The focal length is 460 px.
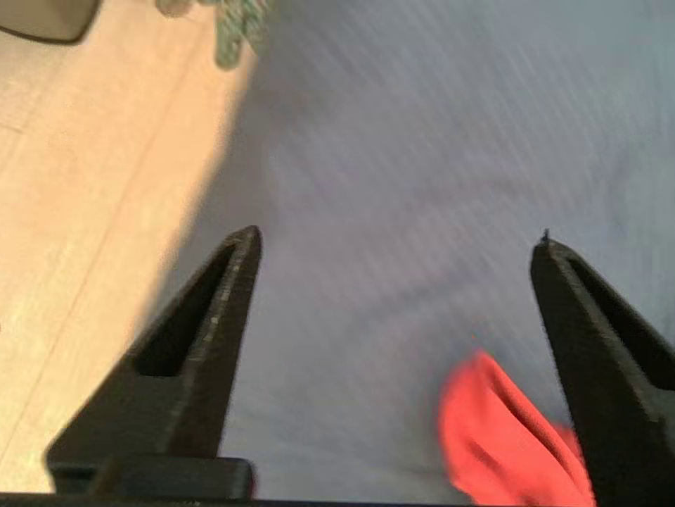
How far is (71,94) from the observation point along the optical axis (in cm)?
75.2

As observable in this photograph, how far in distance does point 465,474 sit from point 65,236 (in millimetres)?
725

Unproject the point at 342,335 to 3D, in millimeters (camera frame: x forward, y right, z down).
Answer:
(170, 2, 31)

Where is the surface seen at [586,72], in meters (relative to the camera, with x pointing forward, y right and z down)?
(0.203, 0.114, -0.083)

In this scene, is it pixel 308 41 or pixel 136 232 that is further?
pixel 136 232

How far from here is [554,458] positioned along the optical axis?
166 mm

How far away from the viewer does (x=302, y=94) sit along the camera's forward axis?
187 millimetres

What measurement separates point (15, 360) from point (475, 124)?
74.6cm

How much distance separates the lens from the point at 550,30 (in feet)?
0.666

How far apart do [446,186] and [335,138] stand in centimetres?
5.0

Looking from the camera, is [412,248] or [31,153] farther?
[31,153]

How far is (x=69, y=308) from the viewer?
2.290 ft

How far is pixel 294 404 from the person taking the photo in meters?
0.163

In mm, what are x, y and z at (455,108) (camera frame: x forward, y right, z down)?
(191, 51, -61)

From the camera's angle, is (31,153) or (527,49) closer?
(527,49)

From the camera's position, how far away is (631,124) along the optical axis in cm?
20.2

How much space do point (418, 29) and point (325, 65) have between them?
1.72 inches

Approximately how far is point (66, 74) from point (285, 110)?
745mm

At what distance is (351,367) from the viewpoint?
16.7 cm

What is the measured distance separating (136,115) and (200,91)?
0.110 m

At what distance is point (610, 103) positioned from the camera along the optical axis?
0.202m
